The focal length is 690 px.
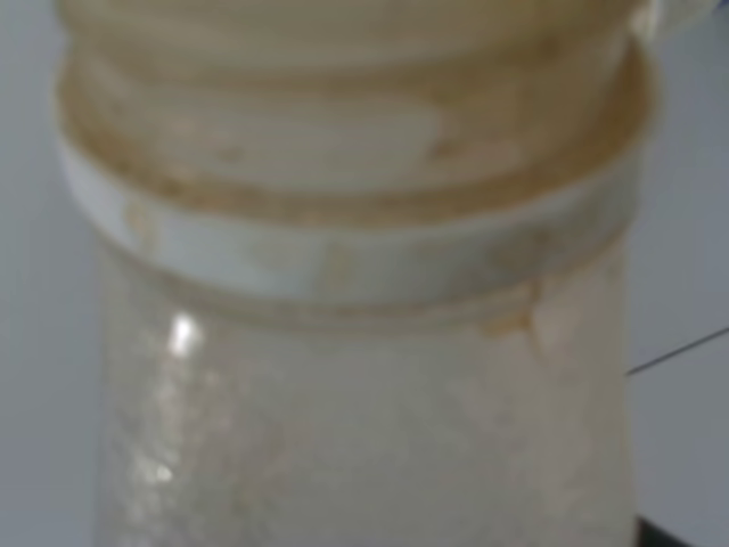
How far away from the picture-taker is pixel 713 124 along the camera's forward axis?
384 mm

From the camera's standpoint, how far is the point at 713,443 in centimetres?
40.1

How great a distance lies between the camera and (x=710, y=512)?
1.364 ft

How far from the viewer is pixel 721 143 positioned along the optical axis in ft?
1.263

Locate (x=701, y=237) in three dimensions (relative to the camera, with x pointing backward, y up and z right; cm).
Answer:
(-39.0, 1.8, 18.8)

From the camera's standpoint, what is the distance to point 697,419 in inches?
15.63

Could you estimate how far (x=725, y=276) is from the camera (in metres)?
0.389

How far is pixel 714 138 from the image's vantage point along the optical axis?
38.5 centimetres

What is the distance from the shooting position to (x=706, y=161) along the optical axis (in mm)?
387

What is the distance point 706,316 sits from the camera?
0.389 metres

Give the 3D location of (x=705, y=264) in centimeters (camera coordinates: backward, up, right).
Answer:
(-39.0, 0.2, 19.1)
